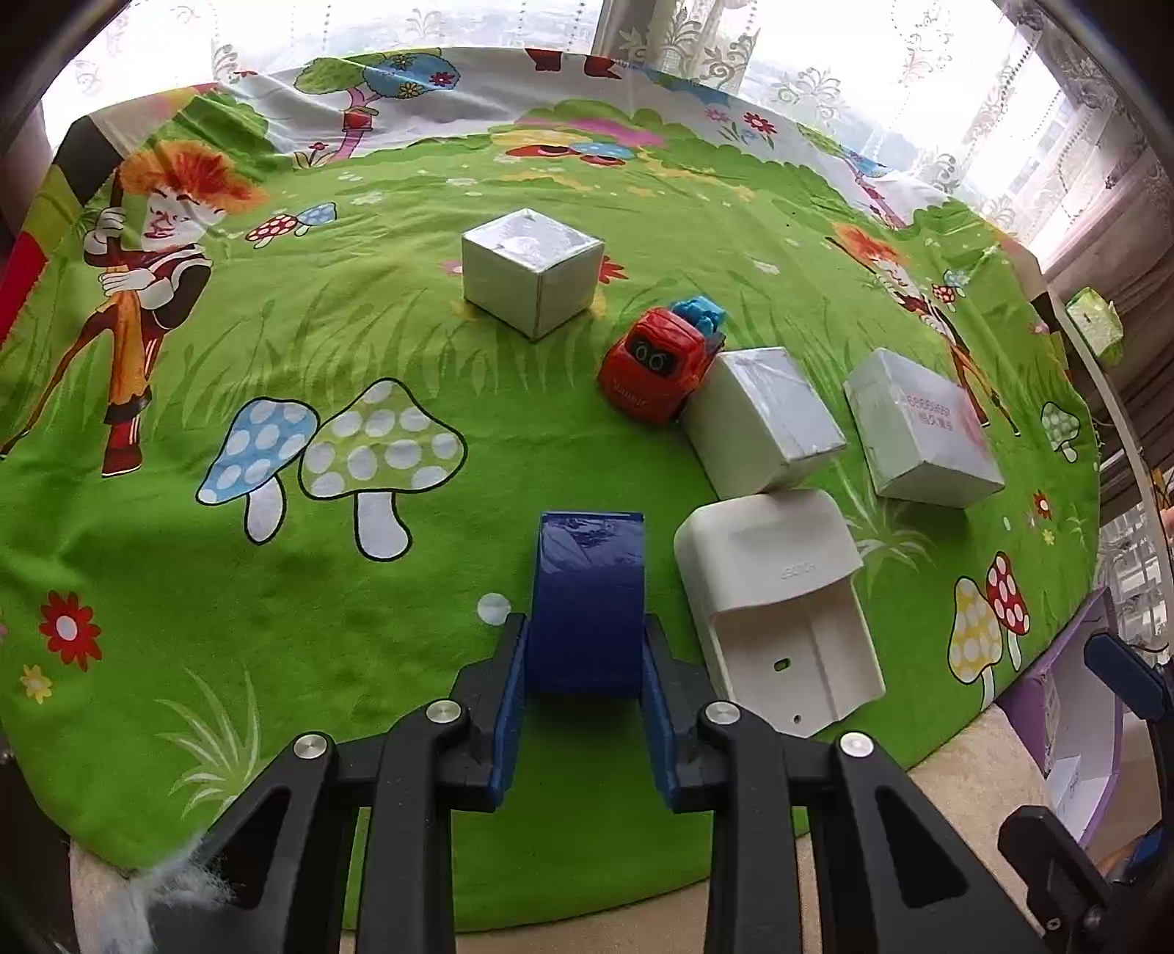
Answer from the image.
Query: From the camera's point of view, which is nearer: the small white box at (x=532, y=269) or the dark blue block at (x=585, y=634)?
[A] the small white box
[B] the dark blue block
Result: B
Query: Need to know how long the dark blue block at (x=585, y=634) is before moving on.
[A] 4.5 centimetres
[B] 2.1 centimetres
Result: A
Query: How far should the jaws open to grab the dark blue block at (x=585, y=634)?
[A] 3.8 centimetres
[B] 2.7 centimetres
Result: B
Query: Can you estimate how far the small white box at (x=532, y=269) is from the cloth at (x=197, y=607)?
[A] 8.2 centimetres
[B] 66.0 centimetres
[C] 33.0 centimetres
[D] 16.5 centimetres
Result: D
